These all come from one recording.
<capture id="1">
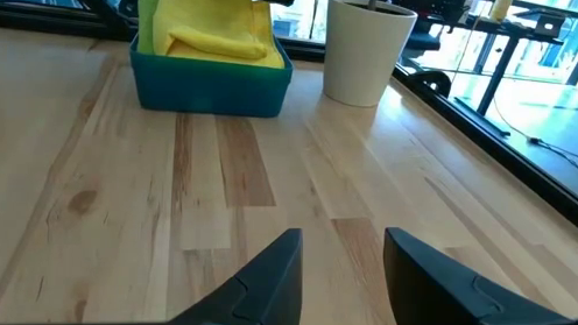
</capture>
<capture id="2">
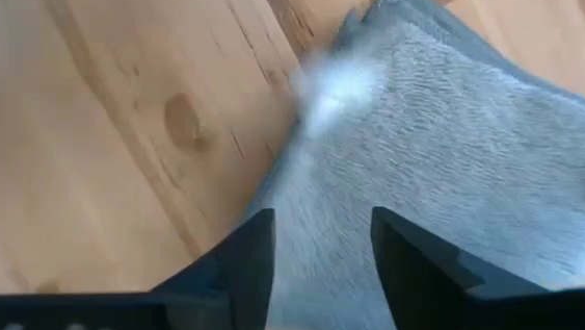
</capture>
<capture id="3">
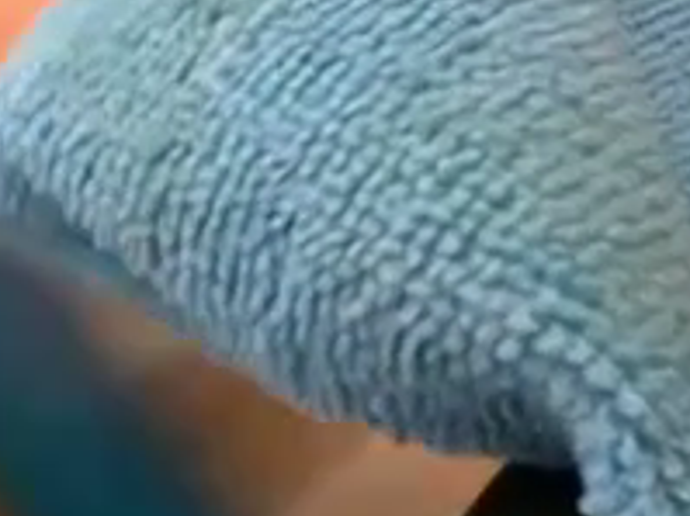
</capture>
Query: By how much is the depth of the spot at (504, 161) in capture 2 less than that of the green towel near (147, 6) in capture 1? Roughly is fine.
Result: 277 mm.
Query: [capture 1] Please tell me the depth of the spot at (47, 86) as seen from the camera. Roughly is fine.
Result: About 454 mm.
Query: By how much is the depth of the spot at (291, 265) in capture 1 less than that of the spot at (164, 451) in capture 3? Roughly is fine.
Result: 155 mm.
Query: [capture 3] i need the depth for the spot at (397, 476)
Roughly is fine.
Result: About 219 mm.
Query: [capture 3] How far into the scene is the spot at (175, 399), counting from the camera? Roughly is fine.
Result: About 238 mm.
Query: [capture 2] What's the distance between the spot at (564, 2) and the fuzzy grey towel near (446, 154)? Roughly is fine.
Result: About 91 mm.
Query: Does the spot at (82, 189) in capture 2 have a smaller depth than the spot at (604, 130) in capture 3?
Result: No.
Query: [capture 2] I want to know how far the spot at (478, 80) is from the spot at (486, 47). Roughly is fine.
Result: About 16 mm.
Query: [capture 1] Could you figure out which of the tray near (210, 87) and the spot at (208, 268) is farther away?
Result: The tray near (210, 87).
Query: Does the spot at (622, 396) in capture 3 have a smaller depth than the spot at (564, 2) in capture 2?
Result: Yes.
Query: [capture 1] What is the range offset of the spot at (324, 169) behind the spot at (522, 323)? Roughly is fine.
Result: About 346 mm.
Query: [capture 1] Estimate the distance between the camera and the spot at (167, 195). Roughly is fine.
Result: About 320 mm.
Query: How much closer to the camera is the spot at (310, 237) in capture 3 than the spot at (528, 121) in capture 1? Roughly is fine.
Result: 3088 mm.
